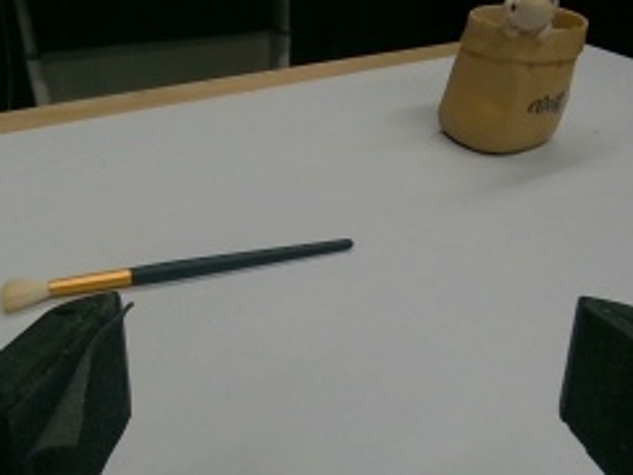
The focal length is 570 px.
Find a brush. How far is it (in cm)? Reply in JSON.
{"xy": [179, 268], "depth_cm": 26.7}
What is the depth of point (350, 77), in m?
0.507
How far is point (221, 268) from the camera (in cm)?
27.3
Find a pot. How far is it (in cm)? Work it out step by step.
Location: (510, 87)
Opposite edges: (457, 50), (569, 86)
Size in the image = sqrt((569 - 457)^2 + (86 - 50)^2) = 118 px
Actual size ≈ 7.6 cm
Depth = focal length * actual size / size in the image = 570 * 7.6 / 118 = 36.7 cm
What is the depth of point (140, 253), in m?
0.283
